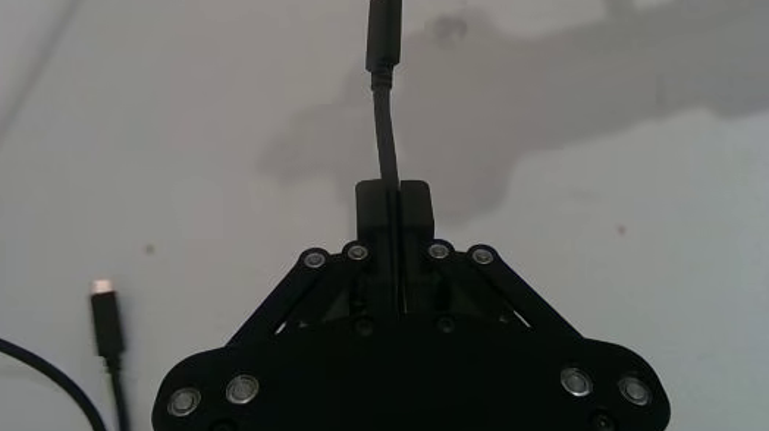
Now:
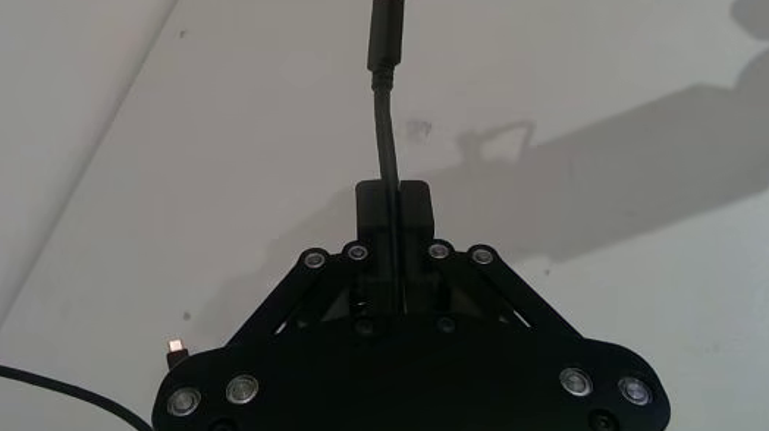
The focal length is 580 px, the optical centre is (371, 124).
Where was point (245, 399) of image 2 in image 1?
on the gripper
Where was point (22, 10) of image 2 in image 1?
out of view
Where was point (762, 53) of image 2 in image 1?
out of view
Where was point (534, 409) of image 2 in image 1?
on the gripper
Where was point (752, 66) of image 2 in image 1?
out of view
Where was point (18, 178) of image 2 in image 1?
out of view
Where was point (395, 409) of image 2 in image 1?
on the gripper
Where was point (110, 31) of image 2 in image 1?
out of view
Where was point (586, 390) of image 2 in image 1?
on the gripper
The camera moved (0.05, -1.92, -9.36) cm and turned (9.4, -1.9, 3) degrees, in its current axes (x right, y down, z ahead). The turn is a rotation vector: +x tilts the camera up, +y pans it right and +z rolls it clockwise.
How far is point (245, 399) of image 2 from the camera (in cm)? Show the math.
Match in image 1: it moves with the camera, so can't triangulate
Depth ≈ 9.6 cm
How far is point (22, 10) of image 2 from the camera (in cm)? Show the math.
Match in image 1: out of view, so can't triangulate
Depth ≈ 45.0 cm
